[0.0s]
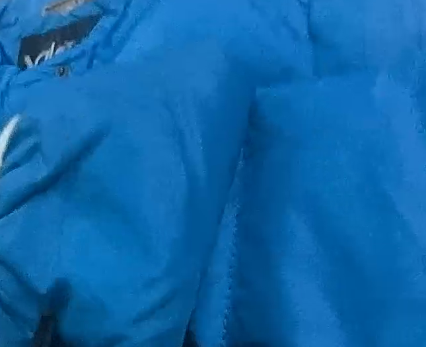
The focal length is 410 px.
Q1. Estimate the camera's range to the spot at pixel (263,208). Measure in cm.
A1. about 11.9 centimeters

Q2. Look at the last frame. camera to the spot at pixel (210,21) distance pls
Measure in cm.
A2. about 18.0 centimeters

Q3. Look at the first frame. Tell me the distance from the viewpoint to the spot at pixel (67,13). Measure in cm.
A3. about 22.9 centimeters

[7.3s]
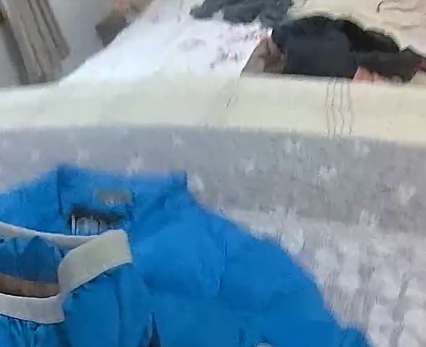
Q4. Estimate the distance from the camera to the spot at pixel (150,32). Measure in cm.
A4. about 201.2 centimeters

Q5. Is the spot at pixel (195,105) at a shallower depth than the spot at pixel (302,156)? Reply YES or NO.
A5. NO

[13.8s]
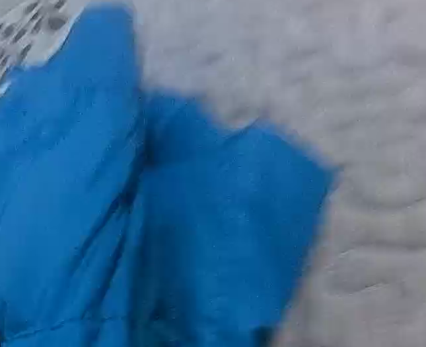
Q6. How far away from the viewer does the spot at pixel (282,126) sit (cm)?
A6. about 16.6 centimeters

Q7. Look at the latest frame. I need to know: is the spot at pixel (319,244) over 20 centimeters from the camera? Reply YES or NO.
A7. NO

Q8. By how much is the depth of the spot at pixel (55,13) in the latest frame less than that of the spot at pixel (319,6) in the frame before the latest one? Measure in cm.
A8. 164.2 centimeters

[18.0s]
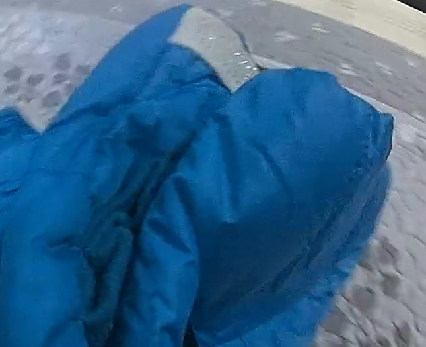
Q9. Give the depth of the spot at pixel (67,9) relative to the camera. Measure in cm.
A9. about 48.9 centimeters

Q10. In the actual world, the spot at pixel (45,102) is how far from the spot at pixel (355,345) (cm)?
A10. about 35.6 centimeters

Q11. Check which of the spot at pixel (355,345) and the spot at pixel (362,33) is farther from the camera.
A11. the spot at pixel (362,33)

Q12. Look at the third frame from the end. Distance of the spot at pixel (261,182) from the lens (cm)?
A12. about 41.7 centimeters

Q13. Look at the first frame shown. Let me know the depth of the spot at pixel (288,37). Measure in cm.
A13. about 16.1 centimeters

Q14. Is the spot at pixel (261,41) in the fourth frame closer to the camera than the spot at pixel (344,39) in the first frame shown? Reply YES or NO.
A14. NO

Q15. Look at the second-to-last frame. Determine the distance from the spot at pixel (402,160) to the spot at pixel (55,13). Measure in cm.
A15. about 31.1 centimeters

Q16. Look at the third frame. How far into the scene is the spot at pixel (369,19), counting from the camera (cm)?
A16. about 17.1 centimeters

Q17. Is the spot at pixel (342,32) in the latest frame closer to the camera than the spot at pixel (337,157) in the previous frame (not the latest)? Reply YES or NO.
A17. NO

